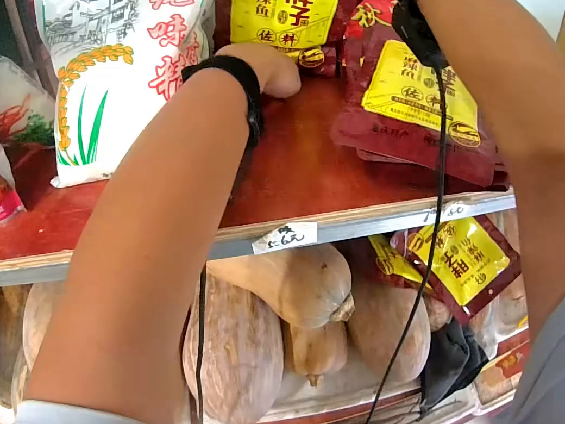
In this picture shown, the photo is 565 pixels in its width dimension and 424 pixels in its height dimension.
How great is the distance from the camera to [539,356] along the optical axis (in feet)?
0.458

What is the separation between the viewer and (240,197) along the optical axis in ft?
0.967

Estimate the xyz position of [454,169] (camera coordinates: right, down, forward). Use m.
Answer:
(0.161, -0.041, 0.282)

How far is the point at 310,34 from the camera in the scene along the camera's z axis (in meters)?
0.377

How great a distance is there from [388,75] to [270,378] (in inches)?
16.54

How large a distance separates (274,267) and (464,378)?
426mm

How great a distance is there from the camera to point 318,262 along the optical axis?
0.403 metres

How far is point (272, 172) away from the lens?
319 millimetres

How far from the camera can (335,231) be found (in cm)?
30.8

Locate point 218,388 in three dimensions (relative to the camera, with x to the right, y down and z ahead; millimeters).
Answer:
(-83, 236, 397)

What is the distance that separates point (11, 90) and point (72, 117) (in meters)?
0.092

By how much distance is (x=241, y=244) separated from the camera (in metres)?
0.296

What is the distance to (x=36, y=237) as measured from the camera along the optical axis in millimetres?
253

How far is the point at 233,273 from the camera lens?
1.409 feet

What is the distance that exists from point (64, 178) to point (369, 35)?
41.9 centimetres

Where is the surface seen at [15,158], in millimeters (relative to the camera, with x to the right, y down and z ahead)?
(-344, -73, 326)
